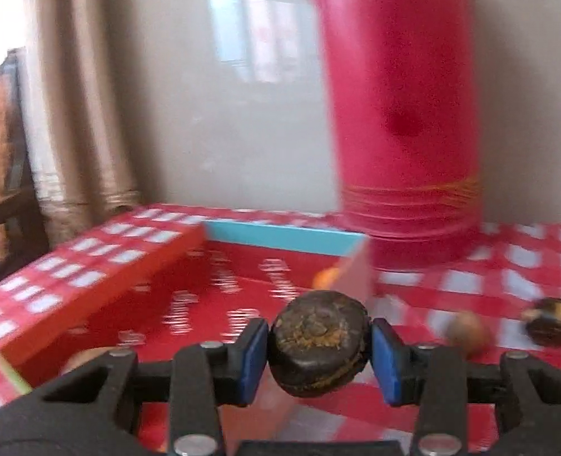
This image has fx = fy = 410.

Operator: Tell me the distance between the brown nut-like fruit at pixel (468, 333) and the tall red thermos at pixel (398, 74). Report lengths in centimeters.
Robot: 18.8
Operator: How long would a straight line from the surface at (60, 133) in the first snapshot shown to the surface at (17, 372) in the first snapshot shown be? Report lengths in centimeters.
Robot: 54.1
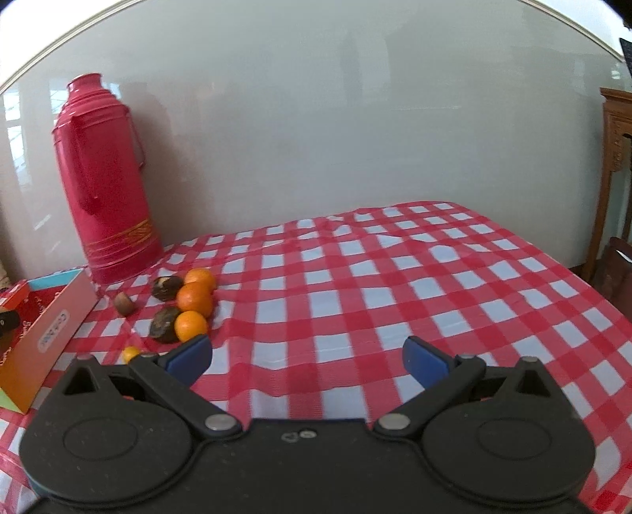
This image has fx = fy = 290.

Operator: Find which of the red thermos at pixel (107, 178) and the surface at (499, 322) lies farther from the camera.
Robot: red thermos at pixel (107, 178)
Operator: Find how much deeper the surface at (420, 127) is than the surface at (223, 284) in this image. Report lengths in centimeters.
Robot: 12.4
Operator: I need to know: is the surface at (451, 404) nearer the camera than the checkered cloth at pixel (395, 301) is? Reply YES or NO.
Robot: YES
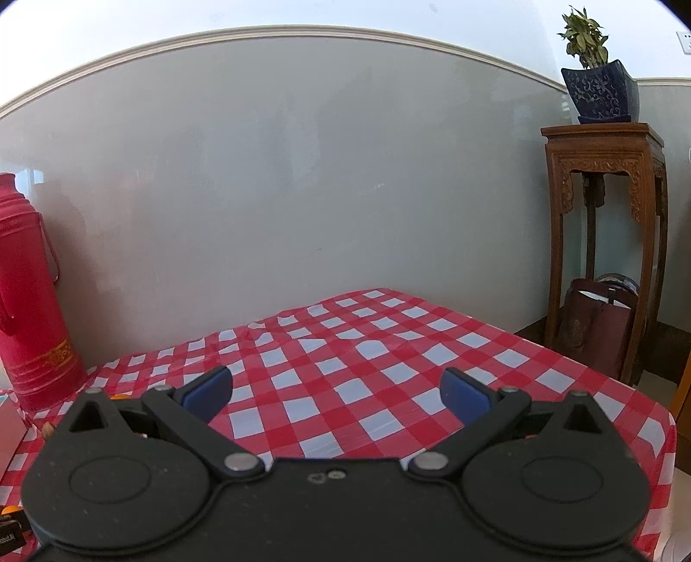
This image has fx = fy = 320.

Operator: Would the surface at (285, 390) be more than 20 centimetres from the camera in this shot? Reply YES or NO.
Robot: YES
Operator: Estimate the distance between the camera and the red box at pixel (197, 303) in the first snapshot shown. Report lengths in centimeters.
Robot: 35.9
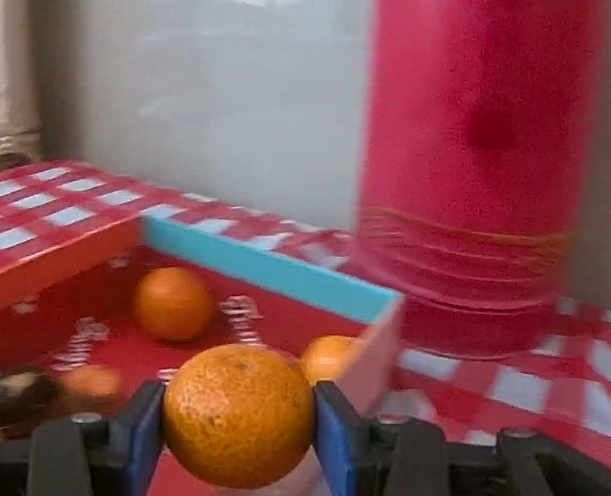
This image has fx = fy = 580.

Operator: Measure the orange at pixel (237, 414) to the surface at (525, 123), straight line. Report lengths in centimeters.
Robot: 22.9
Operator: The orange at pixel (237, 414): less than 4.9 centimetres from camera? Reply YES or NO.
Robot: NO
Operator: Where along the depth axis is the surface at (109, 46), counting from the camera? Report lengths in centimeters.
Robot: 59.9
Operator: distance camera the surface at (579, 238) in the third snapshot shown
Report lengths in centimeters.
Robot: 89.4
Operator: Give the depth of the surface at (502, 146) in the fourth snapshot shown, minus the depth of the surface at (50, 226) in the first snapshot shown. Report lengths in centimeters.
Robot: -43.6
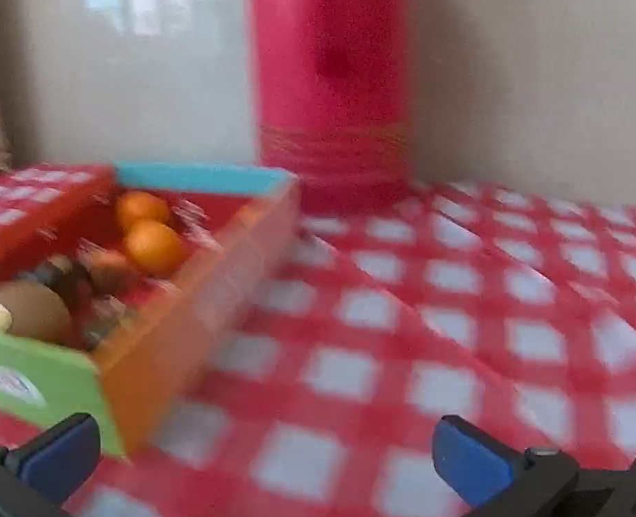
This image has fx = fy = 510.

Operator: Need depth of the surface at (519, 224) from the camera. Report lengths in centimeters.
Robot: 42.6
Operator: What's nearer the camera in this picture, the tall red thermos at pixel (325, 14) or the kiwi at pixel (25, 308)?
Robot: kiwi
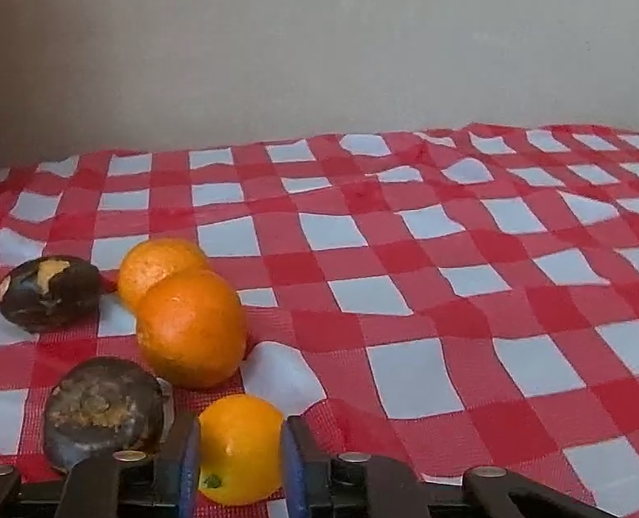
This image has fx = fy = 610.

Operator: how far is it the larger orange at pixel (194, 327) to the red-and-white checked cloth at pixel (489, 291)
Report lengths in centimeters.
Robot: 14.7
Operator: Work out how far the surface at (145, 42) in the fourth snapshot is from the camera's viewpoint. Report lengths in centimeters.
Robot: 57.2
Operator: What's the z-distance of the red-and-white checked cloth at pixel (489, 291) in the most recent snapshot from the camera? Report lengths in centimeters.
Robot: 27.9
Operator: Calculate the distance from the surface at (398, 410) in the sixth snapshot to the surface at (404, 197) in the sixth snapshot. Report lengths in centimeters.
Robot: 17.6
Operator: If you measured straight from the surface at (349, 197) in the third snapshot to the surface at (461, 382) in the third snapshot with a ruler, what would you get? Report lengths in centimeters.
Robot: 51.7
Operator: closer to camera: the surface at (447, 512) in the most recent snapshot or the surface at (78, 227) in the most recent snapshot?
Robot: surface at (447, 512) in the most recent snapshot
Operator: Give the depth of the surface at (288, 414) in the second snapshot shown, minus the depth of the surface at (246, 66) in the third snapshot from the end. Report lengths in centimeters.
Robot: -33.2
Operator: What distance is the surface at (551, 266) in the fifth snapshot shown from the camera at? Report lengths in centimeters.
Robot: 35.7
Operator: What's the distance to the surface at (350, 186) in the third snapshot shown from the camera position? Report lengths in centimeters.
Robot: 57.7
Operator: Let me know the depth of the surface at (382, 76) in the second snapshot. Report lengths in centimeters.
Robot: 44.5
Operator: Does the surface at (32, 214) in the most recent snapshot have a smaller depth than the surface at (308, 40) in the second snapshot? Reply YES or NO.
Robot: YES
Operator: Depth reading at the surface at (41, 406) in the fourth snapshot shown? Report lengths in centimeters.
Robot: 22.0
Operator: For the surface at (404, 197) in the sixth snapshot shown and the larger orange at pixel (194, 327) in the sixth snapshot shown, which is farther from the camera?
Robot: surface at (404, 197) in the sixth snapshot shown
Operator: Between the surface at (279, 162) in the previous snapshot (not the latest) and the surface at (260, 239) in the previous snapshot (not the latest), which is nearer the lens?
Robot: surface at (260, 239) in the previous snapshot (not the latest)
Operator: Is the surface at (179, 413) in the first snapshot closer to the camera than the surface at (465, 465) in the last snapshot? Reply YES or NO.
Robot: YES
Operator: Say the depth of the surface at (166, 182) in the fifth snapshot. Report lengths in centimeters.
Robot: 40.5
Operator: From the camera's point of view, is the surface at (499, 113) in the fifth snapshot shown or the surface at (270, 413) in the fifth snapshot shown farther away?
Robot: surface at (499, 113) in the fifth snapshot shown
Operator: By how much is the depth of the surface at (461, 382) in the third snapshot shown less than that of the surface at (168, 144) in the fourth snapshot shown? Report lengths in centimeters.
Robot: 48.7
